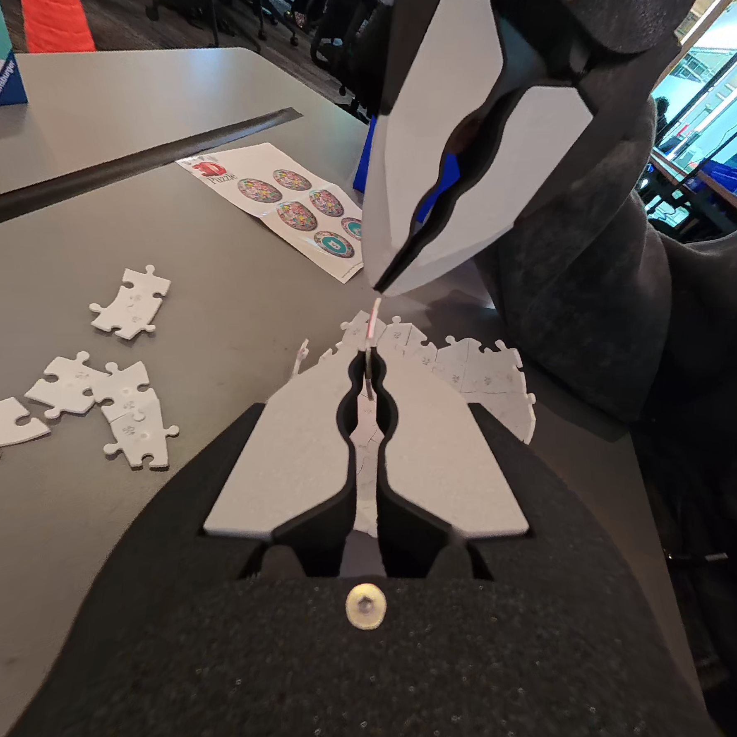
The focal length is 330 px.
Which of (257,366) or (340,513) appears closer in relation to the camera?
(340,513)

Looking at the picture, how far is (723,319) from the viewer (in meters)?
0.308

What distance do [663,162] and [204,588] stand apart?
13.181 feet

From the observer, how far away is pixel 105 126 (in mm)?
324

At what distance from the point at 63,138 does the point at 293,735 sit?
0.432m

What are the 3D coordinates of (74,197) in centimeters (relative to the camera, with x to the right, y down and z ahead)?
(-22.6, -13.1, 26.1)

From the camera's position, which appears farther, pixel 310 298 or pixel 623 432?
pixel 623 432

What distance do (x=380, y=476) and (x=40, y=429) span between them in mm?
188

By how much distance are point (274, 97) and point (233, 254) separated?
40.2 cm

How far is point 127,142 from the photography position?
324 millimetres

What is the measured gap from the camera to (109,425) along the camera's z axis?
18.1 cm

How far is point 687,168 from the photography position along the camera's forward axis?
3.712 m

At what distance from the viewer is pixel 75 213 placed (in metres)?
0.252

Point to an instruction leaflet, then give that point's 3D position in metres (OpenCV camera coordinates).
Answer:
(287, 202), at (-0.088, -0.180, 0.368)

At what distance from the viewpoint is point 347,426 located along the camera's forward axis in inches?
3.86

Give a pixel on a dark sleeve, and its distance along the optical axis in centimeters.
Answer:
[618,321], 30.2 centimeters

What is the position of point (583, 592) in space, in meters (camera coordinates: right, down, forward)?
(0.035, 0.036, 0.053)

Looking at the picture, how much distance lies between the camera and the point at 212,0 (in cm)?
222.0

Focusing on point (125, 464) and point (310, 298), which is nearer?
point (125, 464)
